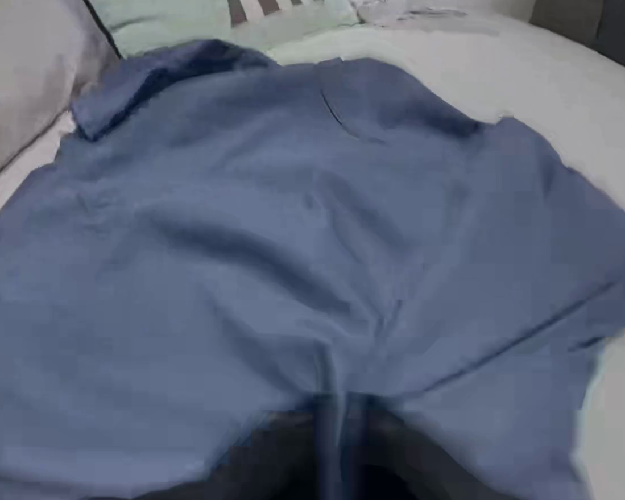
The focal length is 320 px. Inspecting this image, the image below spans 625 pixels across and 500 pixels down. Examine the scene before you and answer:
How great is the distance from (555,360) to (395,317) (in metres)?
0.09

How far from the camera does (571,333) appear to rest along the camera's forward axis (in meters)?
0.14

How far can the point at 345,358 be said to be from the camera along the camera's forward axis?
0.14 m

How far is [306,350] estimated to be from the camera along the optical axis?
0.455ft

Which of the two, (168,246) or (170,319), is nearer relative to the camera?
(170,319)

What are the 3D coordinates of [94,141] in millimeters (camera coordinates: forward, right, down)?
(231, -190, -93)

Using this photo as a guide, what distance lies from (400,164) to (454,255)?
0.08 m

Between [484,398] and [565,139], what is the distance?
0.27m

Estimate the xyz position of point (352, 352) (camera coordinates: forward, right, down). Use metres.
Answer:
(0.138, 0.017, 0.046)

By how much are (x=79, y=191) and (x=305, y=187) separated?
17.2 cm

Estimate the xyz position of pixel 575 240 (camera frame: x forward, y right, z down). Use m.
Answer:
(0.169, 0.177, -0.009)

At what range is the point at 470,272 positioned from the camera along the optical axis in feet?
0.53

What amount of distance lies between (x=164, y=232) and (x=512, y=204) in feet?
0.73

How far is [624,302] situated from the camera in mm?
137

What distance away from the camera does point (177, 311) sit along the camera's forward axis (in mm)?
150

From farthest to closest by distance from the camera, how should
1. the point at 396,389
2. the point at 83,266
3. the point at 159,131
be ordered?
1. the point at 159,131
2. the point at 83,266
3. the point at 396,389

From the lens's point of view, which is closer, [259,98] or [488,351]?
[488,351]

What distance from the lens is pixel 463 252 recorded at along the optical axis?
17.1 cm

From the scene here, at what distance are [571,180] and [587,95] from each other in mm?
308

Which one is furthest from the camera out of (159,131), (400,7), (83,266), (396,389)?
(400,7)

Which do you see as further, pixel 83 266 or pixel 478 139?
pixel 478 139

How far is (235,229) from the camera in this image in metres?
0.17

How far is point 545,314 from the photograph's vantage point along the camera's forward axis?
14.3 centimetres
